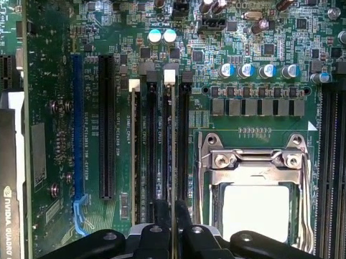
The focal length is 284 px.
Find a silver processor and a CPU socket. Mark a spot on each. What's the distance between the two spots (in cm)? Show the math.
Silver processor: at (254, 208), depth ≈ 18.0 cm
CPU socket: at (256, 190), depth ≈ 17.9 cm
Difference across the image ≈ 1.2 cm
Depth difference = 18.0 - 17.9 = 0.1 cm
Total distance = √(difference across the image² + depth difference²) = √(1.2² + 0.1²) = 1.2 cm
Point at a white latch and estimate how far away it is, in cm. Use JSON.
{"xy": [170, 76], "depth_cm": 16.4}
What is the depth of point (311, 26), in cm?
18.1
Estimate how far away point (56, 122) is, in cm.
14.2
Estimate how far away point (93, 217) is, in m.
0.187
